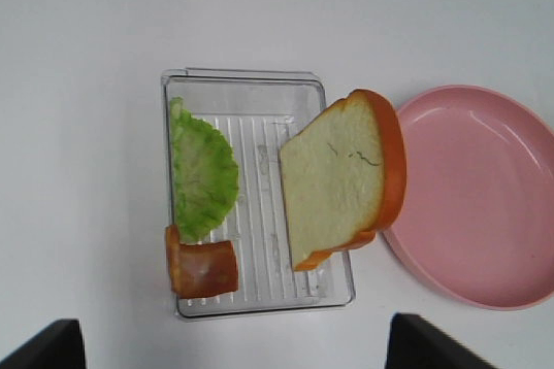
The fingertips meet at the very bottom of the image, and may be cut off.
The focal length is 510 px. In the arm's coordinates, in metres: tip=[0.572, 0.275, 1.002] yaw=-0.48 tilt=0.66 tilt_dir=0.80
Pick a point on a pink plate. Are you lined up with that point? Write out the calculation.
Pink plate: pixel (478, 231)
Where the gripper would land if it went straight down: (145, 354)
Offset right in the picture ≈ 0.293 m
Offset up in the picture ≈ 0.112 m
Picture right, in the arm's axes = (cos(yaw), sin(yaw)) = (cos(-0.48), sin(-0.48)) = (0.887, -0.462)
Picture up, in the arm's axes = (-sin(yaw), cos(yaw)) = (0.462, 0.887)
Move = offset right × picture right + offset up × picture up = 0.293 × (0.887, -0.462) + 0.112 × (0.462, 0.887) = (0.312, -0.036) m
New position = tip + move = (0.572, 0.275) + (0.312, -0.036) = (0.884, 0.239) m
Distance to move = √(0.312² + (-0.036)²) = 0.314 m
Lined up (within 0.02 m)? 0.314 ≥ 0.02, so no
